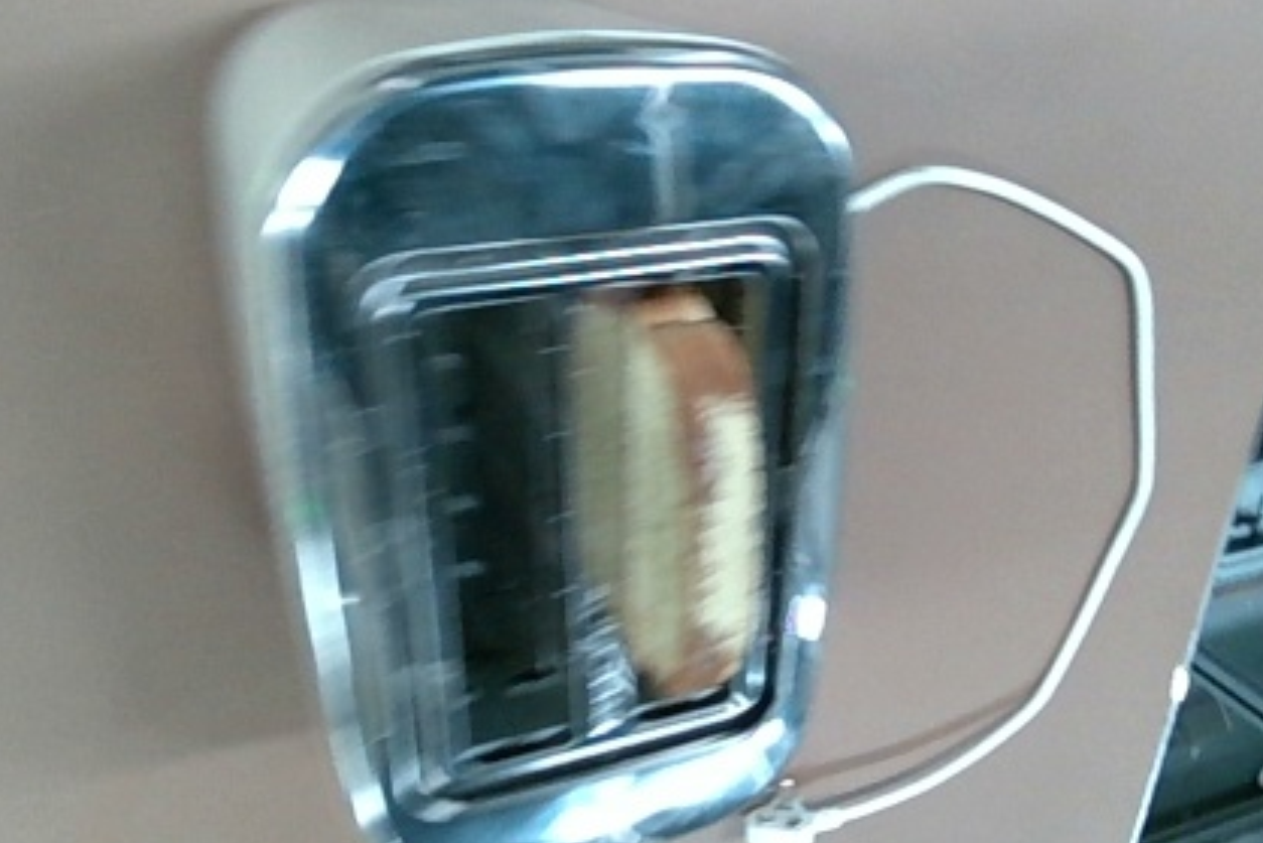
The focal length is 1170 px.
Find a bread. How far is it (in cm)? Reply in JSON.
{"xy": [666, 385], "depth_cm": 27.8}
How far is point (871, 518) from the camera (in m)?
0.60
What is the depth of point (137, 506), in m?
0.45
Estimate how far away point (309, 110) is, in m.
0.26
